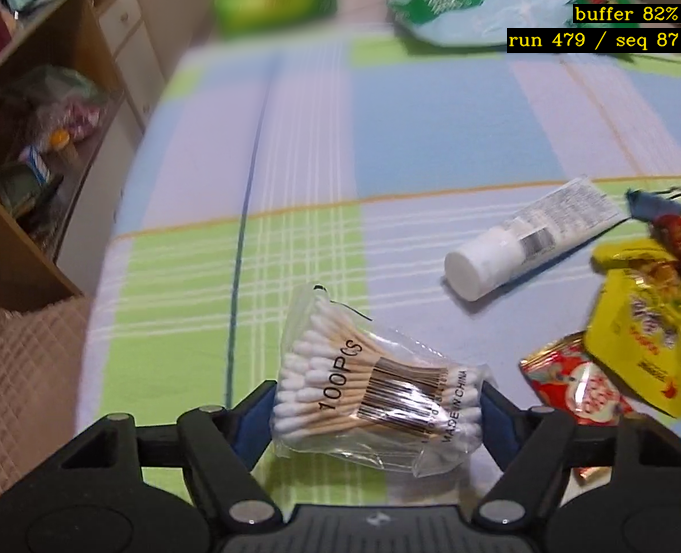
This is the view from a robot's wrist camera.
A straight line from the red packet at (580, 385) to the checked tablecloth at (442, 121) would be 0.22 m long.
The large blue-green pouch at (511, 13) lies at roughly 0.35 m from the camera.
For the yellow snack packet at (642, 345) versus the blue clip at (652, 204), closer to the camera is the yellow snack packet.
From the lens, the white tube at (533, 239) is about 0.21 m away.
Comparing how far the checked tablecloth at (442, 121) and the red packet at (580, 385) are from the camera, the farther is the checked tablecloth.
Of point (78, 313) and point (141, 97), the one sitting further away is point (141, 97).
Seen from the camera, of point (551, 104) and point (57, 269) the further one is point (57, 269).
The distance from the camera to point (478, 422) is 0.13 m.
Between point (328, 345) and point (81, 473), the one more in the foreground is point (81, 473).
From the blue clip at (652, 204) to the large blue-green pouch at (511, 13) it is 0.25 m.
